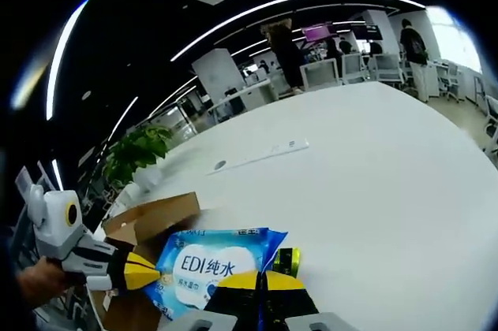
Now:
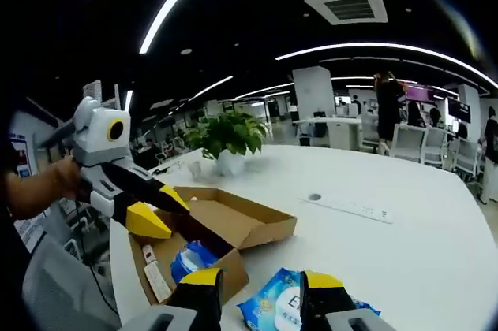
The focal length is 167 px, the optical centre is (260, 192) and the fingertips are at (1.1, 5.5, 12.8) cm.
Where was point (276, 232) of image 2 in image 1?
[173, 213]
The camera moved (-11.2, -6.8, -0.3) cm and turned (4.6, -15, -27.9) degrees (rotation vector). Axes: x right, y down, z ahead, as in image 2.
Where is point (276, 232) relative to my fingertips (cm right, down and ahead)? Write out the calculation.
Match in image 1: (173, 213)
Lens distortion: too large to triangulate
Depth ≈ 28.5 cm
Right of the camera ≈ 2.9 cm
Down from the camera ≈ 6.8 cm
From the fingertips = (right, down, depth) - fingertips = (2.9, 6.8, 28.5) - (1.1, 5.5, 12.8) = (1.8, 1.3, 15.7) cm
If I closed now, would that point be between the fingertips? no
